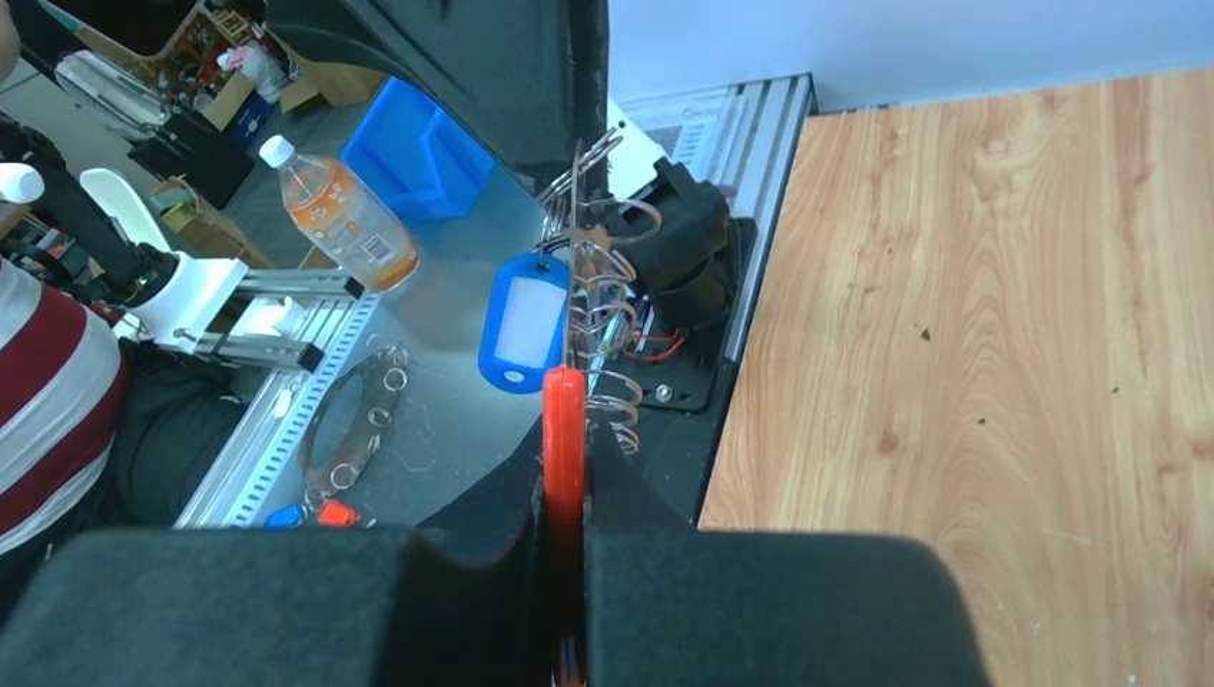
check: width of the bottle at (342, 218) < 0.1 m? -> yes
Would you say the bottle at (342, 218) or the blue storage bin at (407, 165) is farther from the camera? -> In terms of distance to the camera, between the bottle at (342, 218) and the blue storage bin at (407, 165) the larger belongs to the blue storage bin.
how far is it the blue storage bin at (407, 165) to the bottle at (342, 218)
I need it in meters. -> The distance of the blue storage bin at (407, 165) from the bottle at (342, 218) is about 0.198 m.
